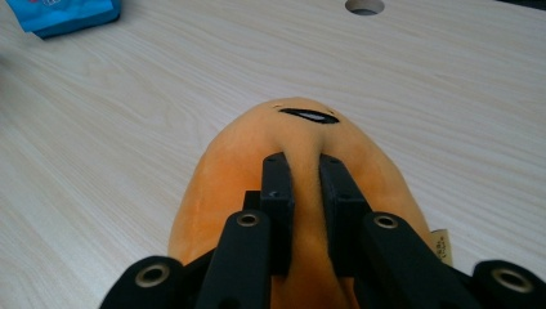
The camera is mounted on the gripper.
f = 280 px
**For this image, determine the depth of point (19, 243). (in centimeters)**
20.5 centimeters.

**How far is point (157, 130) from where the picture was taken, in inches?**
10.2 inches.

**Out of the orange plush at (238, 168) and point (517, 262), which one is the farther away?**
Point (517, 262).

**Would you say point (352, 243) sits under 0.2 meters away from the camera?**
Yep.

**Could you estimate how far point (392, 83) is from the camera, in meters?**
0.272 meters.

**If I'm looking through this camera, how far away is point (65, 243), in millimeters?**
203 millimeters.

